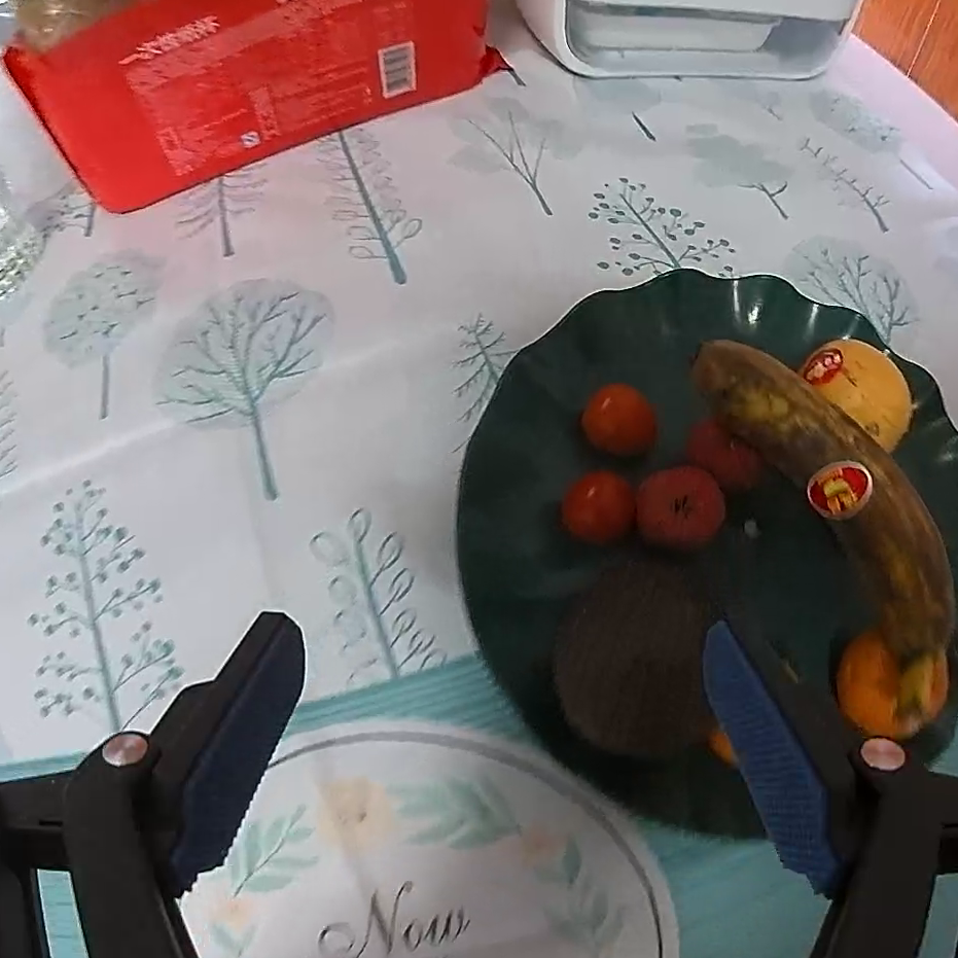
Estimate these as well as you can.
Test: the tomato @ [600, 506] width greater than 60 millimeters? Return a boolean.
False
